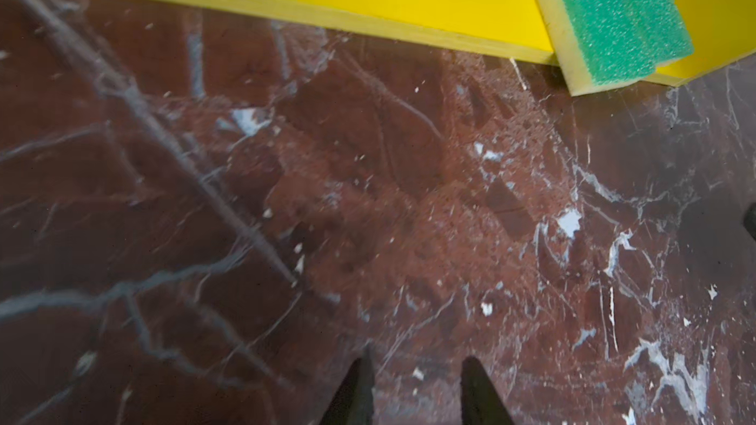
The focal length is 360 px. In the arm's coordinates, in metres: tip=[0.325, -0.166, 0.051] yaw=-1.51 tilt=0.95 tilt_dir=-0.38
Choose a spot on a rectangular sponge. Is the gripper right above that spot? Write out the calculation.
Rectangular sponge: pixel (618, 34)
Spot straight below the gripper: (349, 365)
Gap right in the picture: about 0.154 m
Gap up in the picture: about 0.171 m
Picture right, in the arm's axes = (cos(yaw), sin(yaw)) = (cos(-1.51), sin(-1.51)) = (0.061, -0.998)
Picture up, in the arm's axes = (-sin(yaw), cos(yaw)) = (0.998, 0.061)
Move = gap right * picture right + gap up * picture up = 0.154 * (0.061, -0.998) + 0.171 * (0.998, 0.061) = (0.180, -0.143) m
Goal = tip + move = (0.325, -0.166) + (0.180, -0.143) = (0.505, -0.309) m
Distance to move = sqrt(0.180^2 + (-0.143)^2) = 0.230 m
Lined up (within 0.02 m)? 0.230 >= 0.02, so no
